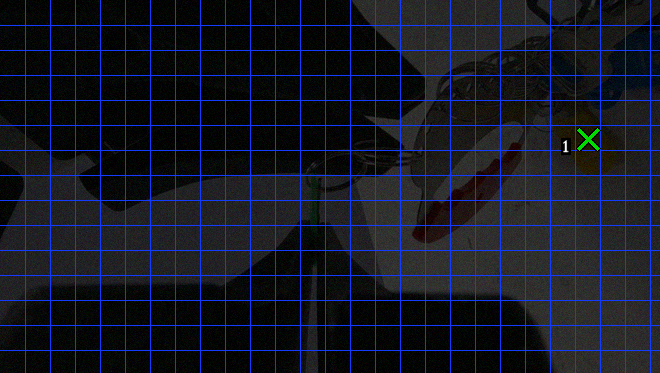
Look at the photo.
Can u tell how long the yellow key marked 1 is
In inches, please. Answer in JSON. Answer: {"estimate_in": 1.4}
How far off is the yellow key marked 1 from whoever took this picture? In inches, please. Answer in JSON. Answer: {"estimate_in": 7.3}
